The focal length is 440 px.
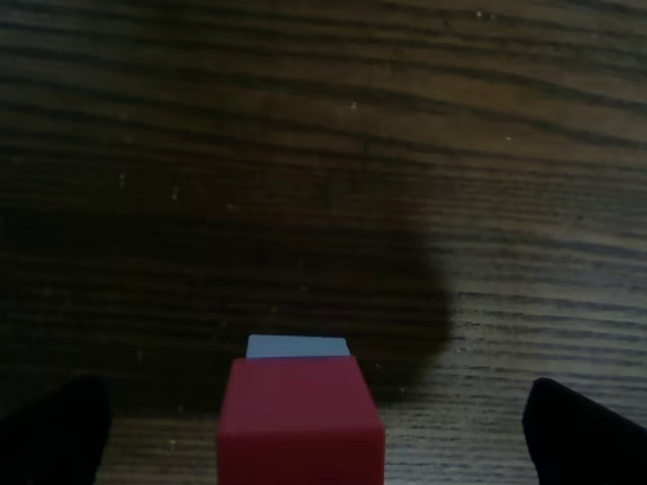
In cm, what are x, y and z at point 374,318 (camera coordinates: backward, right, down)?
(-11.9, 1.4, 2.1)

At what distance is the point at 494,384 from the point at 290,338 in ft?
0.198

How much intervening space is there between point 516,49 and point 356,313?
0.080 m

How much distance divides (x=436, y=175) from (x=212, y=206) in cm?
5.9

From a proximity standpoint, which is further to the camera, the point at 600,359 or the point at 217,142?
the point at 600,359

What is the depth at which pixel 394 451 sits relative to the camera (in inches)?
4.94

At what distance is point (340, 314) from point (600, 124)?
0.286 ft

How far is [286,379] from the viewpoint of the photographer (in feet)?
0.269

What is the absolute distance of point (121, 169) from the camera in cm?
10.6

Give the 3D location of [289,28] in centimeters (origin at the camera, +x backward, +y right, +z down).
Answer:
(-10.6, -0.8, -5.2)

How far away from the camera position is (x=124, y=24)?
0.102 m

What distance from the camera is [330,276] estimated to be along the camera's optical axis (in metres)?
0.116

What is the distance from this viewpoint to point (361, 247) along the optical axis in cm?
11.6

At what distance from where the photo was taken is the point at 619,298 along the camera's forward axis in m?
0.127

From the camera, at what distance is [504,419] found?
0.128m

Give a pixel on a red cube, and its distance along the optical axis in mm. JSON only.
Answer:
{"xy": [299, 421], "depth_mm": 68}
